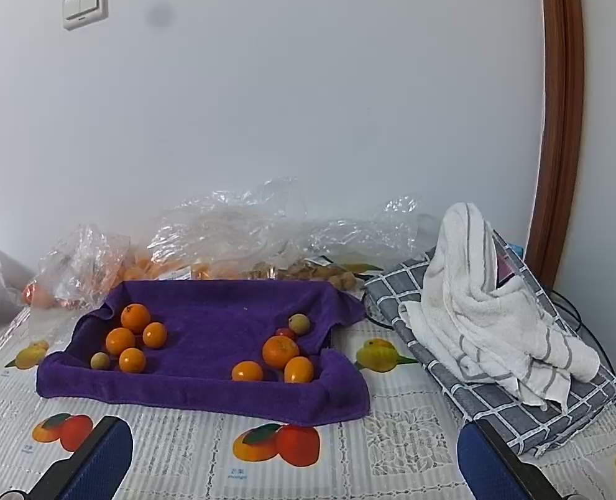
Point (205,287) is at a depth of 54 cm.
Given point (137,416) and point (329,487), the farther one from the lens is point (137,416).
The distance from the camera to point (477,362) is 36 cm.
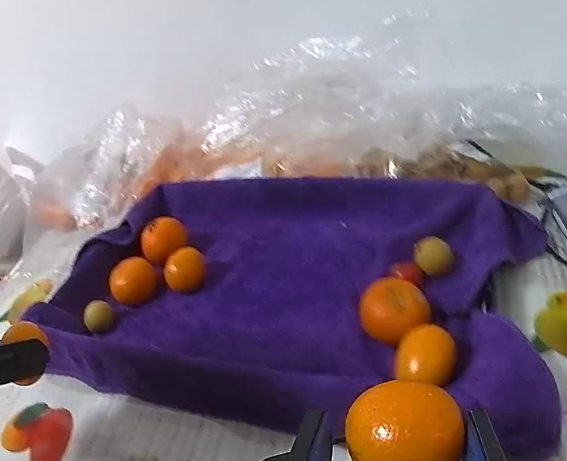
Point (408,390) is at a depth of 10 cm.
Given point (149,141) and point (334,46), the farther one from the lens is point (149,141).
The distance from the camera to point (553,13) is 33 cm.
